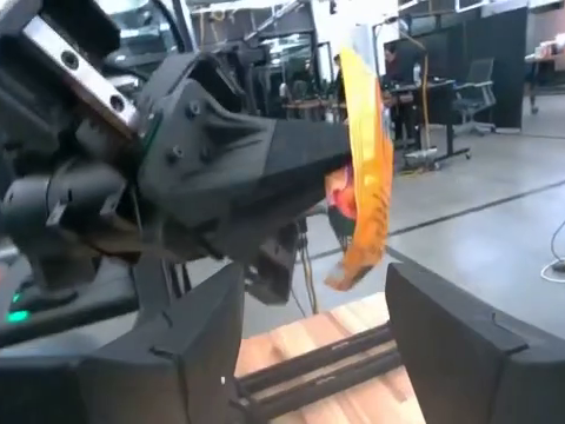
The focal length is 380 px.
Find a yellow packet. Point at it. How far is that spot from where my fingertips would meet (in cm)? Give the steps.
Where the fingertips would meet: at (319, 279), depth ≈ 10.9 cm
Yellow packet: at (369, 174), depth ≈ 12.5 cm
Forward = object depth - fingertip depth = 12.5 - 10.9 = 1.6 cm
Right of the fingertips ≈ 1.8 cm
Down from the fingertips ≈ -3.1 cm
Distance = √(forward² + right² + down²) = √(1.6² + 1.8² + (-3.1)²) = 3.9 cm
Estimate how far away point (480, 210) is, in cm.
310.2
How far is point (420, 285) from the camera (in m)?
0.089
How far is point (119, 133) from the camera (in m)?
0.150
